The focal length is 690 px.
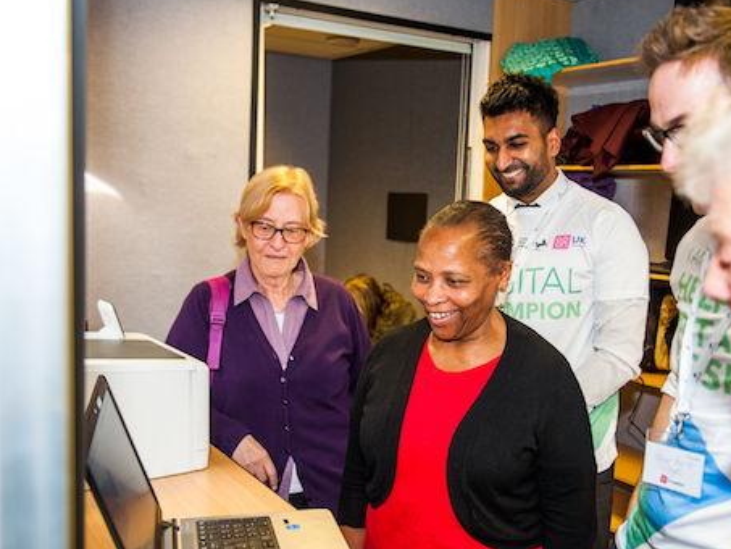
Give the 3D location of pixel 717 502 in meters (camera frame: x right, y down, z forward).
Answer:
(0.56, 0.36, 1.07)

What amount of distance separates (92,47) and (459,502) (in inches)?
101

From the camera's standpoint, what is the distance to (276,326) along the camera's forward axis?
2109 millimetres

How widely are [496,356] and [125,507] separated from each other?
815mm

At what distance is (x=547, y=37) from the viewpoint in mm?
4165

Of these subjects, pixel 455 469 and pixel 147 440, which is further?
pixel 147 440

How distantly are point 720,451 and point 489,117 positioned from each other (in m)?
1.36

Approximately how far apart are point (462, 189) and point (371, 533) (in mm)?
2929

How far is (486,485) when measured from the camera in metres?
1.38

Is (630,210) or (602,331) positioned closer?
(602,331)

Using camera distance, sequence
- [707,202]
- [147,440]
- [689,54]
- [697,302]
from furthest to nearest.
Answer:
[147,440] > [697,302] > [689,54] > [707,202]

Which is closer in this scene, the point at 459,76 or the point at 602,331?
the point at 602,331

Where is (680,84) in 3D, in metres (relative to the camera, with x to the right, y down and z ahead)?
(0.47, -0.28, 1.01)

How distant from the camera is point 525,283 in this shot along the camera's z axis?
6.72 feet

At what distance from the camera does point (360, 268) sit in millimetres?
6368

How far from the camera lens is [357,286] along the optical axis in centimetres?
437

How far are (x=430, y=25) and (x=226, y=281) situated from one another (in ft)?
7.41

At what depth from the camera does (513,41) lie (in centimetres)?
402

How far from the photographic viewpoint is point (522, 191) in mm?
2128

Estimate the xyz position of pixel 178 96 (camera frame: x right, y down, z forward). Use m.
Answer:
(-0.86, -0.82, 3.26)

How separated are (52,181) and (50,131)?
3cm

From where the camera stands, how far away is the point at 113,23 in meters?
3.10

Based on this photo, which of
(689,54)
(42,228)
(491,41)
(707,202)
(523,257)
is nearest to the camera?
(42,228)
